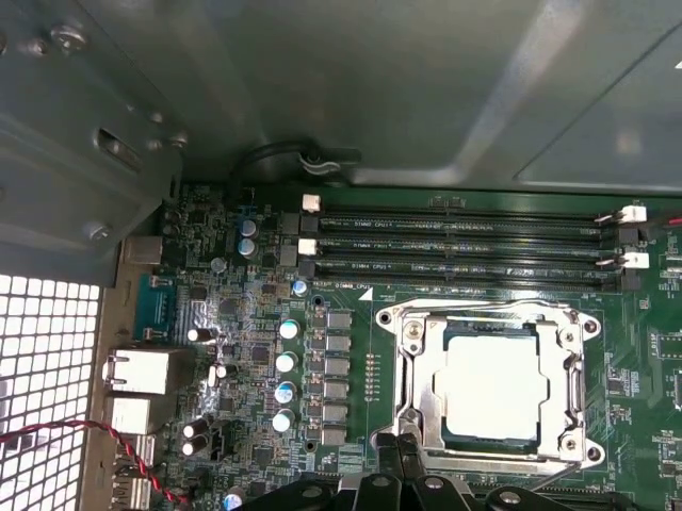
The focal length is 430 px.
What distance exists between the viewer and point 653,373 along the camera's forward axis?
7.49 inches

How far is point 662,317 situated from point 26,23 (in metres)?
0.253

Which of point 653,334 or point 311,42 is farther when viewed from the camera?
point 653,334

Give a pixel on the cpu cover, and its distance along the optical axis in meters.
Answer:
(565, 367), 0.187 meters

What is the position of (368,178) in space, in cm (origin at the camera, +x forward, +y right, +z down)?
(20.5, 1.3, -3.9)

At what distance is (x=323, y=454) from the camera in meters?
0.193

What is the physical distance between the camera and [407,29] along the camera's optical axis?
0.342 feet

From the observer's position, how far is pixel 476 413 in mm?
184

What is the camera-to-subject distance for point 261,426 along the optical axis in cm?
19.6

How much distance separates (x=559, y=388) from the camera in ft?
0.609

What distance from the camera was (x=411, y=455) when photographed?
0.135m

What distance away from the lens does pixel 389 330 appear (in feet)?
0.650

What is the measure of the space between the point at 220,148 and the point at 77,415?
11.8 centimetres

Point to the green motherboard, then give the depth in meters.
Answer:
(245, 351), 0.201 meters

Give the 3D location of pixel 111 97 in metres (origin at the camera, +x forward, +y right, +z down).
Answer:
(0.125, -0.068, -0.048)

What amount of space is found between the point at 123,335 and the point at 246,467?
0.082 metres

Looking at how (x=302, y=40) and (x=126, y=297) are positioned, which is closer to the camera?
(x=302, y=40)

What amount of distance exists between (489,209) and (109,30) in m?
0.166

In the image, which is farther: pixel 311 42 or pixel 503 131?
pixel 503 131
